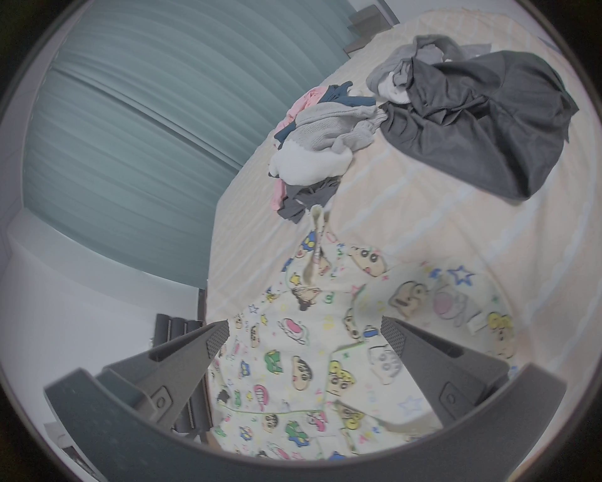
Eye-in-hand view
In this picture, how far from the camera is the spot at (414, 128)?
about 0.215 metres
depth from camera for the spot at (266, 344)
about 0.266 metres
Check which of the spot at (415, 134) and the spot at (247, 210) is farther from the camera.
the spot at (247, 210)
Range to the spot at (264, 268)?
about 0.372 metres
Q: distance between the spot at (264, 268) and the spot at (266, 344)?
about 0.165 metres
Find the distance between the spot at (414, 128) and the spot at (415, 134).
about 0.017 metres
